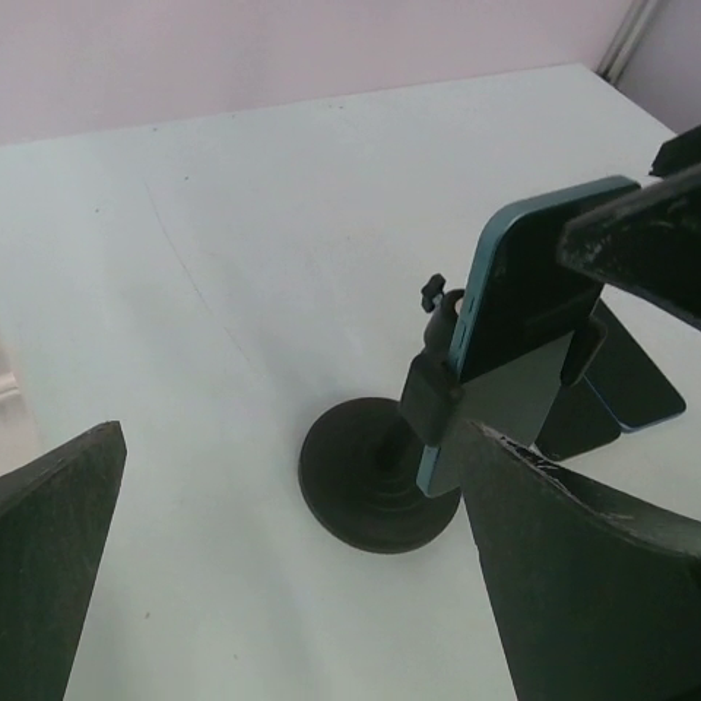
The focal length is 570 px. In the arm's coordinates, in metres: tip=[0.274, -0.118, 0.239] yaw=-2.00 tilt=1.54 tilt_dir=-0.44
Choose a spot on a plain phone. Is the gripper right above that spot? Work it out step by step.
Plain phone: pixel (526, 305)
Spot straight below the gripper: (256, 628)
Error right in the image ≈ 0.087 m
Error up in the image ≈ 0.061 m
Image right, in the arm's axes = (cos(yaw), sin(yaw)) = (cos(-2.00), sin(-2.00)) = (-0.416, -0.909)
Image up, in the arm's axes = (-sin(yaw), cos(yaw)) = (0.909, -0.416)
Move = error right × image right + error up × image up = 0.087 × (-0.416, -0.909) + 0.061 × (0.909, -0.416) = (0.019, -0.104) m
Goal = tip + move = (0.274, -0.118) + (0.019, -0.104) = (0.293, -0.222) m
Length of the move = √(0.019² + (-0.104)²) = 0.106 m
Lined up (within 0.02 m)? 0.106 ≥ 0.02, so no
